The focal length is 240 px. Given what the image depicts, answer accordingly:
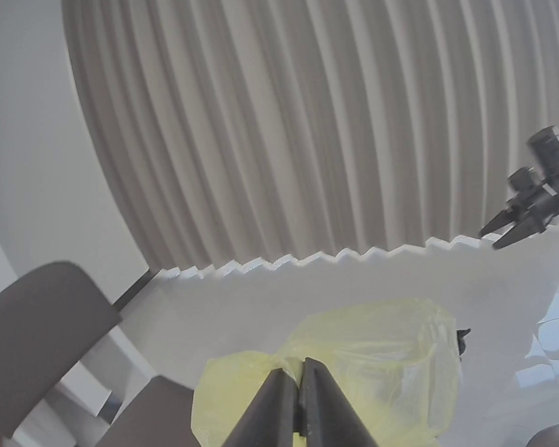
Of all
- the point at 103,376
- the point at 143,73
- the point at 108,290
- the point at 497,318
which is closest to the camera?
the point at 497,318

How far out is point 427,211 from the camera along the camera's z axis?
1.276m

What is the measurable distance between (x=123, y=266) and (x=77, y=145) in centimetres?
106.5

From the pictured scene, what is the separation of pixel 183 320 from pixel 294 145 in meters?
1.277

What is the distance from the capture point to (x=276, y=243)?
1.690 metres

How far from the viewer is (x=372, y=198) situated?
1346 mm

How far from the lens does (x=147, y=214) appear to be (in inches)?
73.22

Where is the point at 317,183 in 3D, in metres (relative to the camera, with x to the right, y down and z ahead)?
(0.222, -0.231, 1.392)

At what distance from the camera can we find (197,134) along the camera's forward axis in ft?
4.818

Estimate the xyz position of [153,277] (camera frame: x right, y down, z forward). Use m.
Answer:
(-1.211, 0.506, 2.135)

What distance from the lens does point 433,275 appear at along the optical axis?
44.76 inches

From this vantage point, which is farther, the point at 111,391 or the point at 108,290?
the point at 108,290

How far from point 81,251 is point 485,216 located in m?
2.750

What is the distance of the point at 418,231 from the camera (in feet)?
4.361

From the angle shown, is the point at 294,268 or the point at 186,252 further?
the point at 186,252

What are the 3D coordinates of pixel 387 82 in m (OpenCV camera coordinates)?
(0.540, -0.727, 1.068)

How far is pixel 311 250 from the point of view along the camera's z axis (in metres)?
1.644

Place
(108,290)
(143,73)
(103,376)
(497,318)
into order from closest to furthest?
(497,318)
(103,376)
(143,73)
(108,290)

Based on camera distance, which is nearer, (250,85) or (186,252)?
(250,85)

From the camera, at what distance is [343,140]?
1.242 m

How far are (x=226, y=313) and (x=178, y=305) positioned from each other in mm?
457

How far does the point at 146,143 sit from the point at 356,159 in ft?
4.640

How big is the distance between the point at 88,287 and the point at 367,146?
51.83 inches
